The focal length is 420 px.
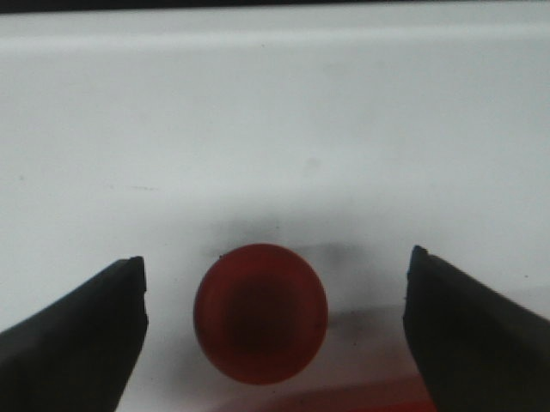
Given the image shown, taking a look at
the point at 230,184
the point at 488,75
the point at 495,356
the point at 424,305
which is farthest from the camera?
the point at 488,75

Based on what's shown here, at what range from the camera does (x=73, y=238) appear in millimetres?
195

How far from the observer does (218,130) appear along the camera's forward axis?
0.21 m

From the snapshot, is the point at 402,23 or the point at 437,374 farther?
the point at 402,23

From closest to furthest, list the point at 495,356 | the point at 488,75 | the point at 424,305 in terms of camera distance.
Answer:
the point at 495,356 < the point at 424,305 < the point at 488,75

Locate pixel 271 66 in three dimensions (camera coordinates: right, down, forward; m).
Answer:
(-0.002, -0.063, 0.220)

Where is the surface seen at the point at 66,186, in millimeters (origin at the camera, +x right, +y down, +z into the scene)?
(-98, 0, 199)

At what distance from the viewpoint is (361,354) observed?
0.19 m

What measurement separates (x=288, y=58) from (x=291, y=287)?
13.8 centimetres

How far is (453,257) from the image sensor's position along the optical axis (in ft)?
0.68

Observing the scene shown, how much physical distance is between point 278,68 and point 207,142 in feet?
0.18

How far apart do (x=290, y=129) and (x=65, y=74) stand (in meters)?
0.12

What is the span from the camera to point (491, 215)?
0.21m

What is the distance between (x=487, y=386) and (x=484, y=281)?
5.54 inches

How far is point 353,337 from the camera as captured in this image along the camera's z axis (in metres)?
0.19

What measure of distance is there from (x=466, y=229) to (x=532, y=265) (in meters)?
0.04

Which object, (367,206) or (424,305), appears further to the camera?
(367,206)

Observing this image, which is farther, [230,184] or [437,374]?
[230,184]

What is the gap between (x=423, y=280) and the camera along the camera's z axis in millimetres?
104

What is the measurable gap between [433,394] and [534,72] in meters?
0.20

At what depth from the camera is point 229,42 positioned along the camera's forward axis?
221 mm

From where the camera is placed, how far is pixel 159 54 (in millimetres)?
217

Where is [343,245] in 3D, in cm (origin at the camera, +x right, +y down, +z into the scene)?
(3.3, 2.9, 20.4)
